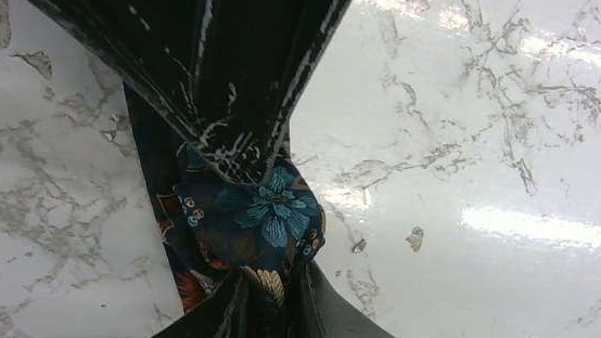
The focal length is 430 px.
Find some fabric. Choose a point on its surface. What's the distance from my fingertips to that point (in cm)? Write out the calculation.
Where the fingertips would meet: at (274, 267), depth ≈ 14.9 cm
Fabric: at (221, 228), depth ≈ 12.4 cm
Ahead = object depth − fingertip depth = 12.4 − 14.9 = -2.5 cm
Right of the fingertips ≈ -1.5 cm
Down from the fingertips ≈ -1.5 cm
Straight-line distance = √(ahead² + right² + down²) = √((-2.5)² + (-1.5)² + (-1.5)²) = 3.3 cm
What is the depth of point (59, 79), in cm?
13.2
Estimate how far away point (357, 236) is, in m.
0.172
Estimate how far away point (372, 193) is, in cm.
16.7
